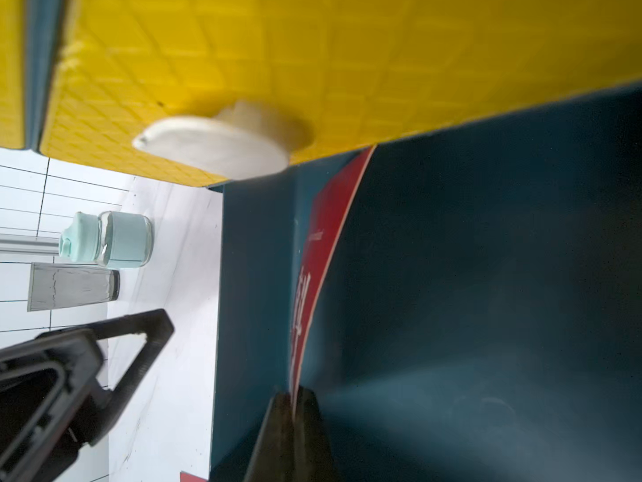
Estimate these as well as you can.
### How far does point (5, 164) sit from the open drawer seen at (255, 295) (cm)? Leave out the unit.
55.8

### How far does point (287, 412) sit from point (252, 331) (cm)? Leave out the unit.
11.1

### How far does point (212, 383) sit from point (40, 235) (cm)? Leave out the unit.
63.9

